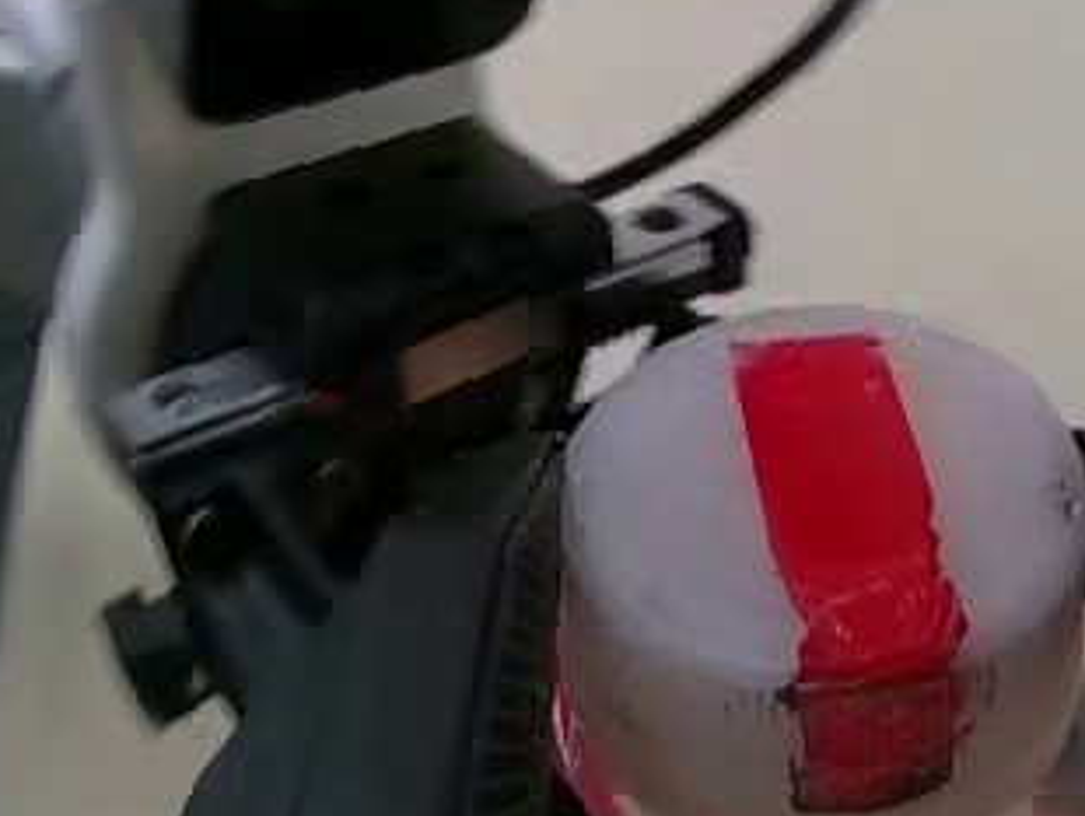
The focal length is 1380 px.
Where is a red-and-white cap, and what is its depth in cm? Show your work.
Location: (824, 506)
Edge pixels: (573, 583), (1084, 596)
Apparent span = sqrt((1084 - 573)^2 + (596 - 583)^2) = 511 px
Actual span: about 3.4 cm
Depth = focal length * actual span / apparent span = 1380 * 3.4 / 511 = 9.2 cm
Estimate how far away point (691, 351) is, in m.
0.106
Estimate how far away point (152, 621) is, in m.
0.156
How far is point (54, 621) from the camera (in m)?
0.302
